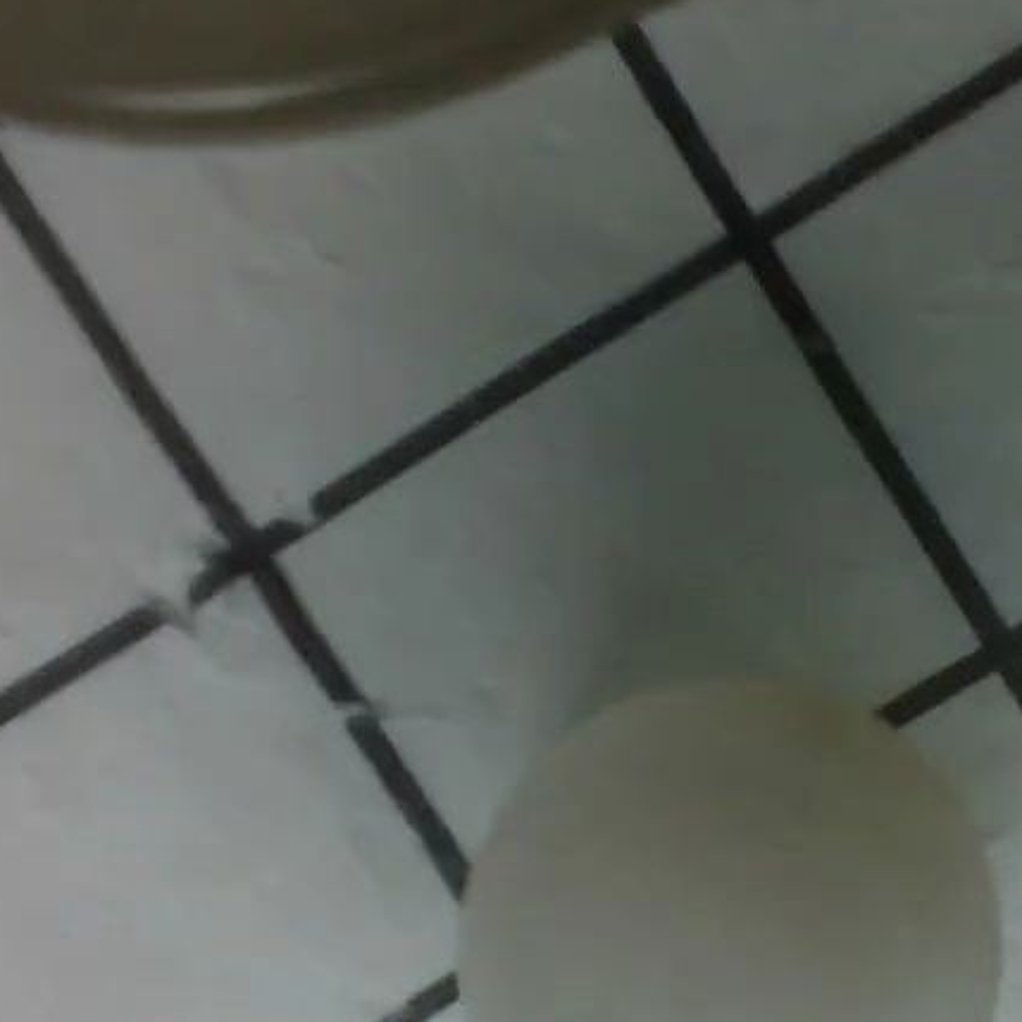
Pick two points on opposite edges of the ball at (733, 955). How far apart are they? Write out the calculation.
Real span ≈ 3.9 cm
Opposite edges: (460, 955), (999, 955)
Apparent span = 999 - 460 = 539 px
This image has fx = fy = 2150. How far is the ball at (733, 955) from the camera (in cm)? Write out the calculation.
Depth = focal length × real span / apparent span = 2150 × 3.9 / 539 = 15.6 cm
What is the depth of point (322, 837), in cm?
18.2
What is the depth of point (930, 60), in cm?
17.6
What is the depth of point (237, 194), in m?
0.176
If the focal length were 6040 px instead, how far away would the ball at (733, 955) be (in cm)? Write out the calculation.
Depth = focal length × real span / apparent span = 6040 × 3.9 / 539 = 43.7 cm
